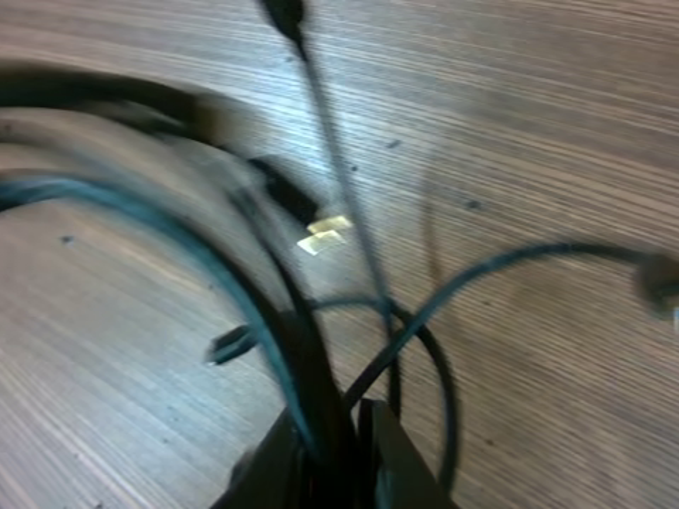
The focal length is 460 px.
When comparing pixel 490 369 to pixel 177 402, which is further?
pixel 177 402

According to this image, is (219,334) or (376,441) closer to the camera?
(376,441)

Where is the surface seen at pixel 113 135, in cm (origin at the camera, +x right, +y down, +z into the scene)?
(-15.7, -8.3, 31.7)

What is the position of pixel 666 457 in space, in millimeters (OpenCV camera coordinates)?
(132, 82, 183)

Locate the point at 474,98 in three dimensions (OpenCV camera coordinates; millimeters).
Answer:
(65, -75, 218)

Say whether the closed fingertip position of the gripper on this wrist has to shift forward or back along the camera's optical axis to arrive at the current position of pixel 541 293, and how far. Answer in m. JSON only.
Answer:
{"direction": "forward", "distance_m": 0.109}

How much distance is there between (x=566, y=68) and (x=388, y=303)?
0.443ft

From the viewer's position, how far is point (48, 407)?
0.339m

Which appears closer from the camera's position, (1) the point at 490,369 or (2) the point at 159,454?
(1) the point at 490,369

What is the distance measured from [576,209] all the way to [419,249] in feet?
0.235

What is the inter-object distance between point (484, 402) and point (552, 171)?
0.359 feet

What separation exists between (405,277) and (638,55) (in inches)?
5.46

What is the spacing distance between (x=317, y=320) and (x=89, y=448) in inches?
8.08

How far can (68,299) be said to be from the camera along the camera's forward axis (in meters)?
0.332

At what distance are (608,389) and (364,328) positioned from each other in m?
0.112

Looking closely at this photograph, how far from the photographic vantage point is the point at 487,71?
8.50 inches

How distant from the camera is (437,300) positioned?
22.2cm

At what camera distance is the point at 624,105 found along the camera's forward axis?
192 mm

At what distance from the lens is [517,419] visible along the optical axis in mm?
206

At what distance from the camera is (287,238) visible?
258 mm

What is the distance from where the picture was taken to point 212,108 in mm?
282

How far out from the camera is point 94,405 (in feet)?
1.047

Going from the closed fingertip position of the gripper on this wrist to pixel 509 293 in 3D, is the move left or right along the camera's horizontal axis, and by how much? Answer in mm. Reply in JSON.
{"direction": "right", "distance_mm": 78}

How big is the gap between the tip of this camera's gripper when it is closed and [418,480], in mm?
35

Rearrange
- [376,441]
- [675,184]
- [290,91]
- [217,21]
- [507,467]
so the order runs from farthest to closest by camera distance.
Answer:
1. [217,21]
2. [290,91]
3. [507,467]
4. [675,184]
5. [376,441]

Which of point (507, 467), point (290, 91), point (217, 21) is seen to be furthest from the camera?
point (217, 21)

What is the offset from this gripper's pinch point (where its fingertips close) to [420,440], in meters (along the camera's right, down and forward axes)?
(0.040, 0.056, 0.129)
